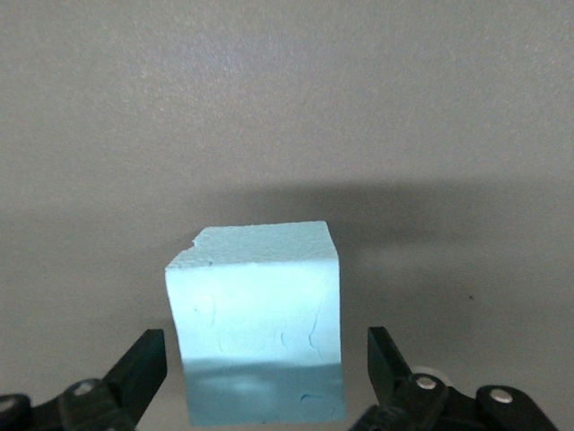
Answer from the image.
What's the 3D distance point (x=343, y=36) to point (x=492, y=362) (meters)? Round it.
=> About 0.17 m
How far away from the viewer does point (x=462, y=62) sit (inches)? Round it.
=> About 6 in
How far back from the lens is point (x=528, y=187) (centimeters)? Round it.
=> About 16 cm
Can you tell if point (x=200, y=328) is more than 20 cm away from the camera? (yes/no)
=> No
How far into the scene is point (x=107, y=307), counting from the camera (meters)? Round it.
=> About 0.17 m
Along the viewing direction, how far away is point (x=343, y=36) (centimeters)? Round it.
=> About 15 cm
